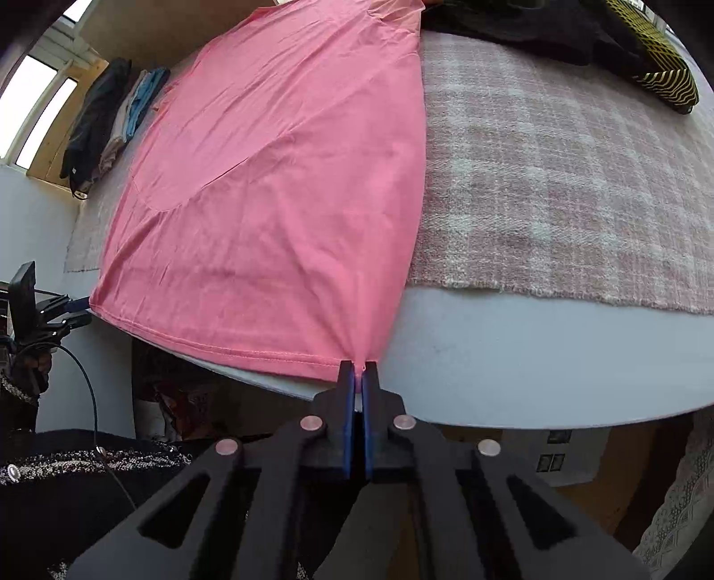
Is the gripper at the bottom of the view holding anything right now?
Yes, its jaws are pinching the bottom edge of the pink garment.

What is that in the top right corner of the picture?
It is a bunched-up black piece of fabric with a yellow-striped part.

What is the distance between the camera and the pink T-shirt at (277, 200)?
18.8 centimetres.

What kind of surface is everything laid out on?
A white table partly covered by a checked cloth

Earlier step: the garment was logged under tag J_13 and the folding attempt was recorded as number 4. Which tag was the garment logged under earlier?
J_13

